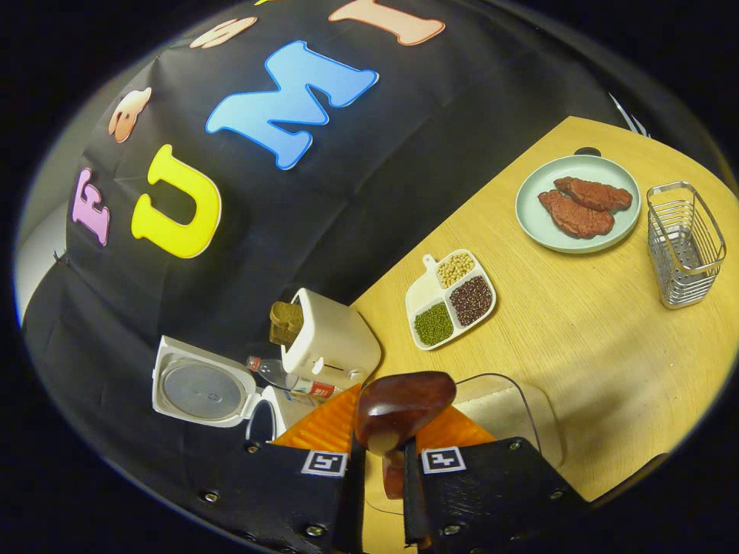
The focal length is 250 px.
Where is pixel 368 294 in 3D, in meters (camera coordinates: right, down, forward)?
(-0.003, 0.050, 0.635)

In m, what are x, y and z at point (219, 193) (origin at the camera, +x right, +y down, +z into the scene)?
(-0.377, -0.235, 0.503)

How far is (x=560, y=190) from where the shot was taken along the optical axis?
0.917 feet

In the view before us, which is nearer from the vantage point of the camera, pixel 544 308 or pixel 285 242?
pixel 544 308

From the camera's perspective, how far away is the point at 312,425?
0.090 metres

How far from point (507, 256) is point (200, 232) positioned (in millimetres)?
708

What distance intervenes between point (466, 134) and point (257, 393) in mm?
830

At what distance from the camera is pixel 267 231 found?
59.0 cm

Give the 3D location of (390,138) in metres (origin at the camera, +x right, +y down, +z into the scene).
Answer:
(0.043, -0.357, 0.481)

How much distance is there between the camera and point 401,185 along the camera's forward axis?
0.553m

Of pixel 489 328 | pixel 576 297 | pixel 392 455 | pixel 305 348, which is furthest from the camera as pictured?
pixel 305 348

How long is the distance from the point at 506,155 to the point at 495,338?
20.47 inches

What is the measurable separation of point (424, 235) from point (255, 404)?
63.2cm

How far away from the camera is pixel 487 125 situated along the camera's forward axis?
0.445 metres

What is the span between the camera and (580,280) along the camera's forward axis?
231mm

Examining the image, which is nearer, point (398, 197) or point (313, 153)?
point (313, 153)

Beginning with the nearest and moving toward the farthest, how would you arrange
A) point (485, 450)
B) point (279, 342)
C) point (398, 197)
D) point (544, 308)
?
point (485, 450), point (544, 308), point (279, 342), point (398, 197)

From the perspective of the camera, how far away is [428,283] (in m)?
0.451

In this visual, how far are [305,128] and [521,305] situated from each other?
1.895 ft

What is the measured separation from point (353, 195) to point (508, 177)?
357 mm

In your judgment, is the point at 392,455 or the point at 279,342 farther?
the point at 279,342

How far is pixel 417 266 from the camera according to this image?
0.528m

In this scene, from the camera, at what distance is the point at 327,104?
423 mm
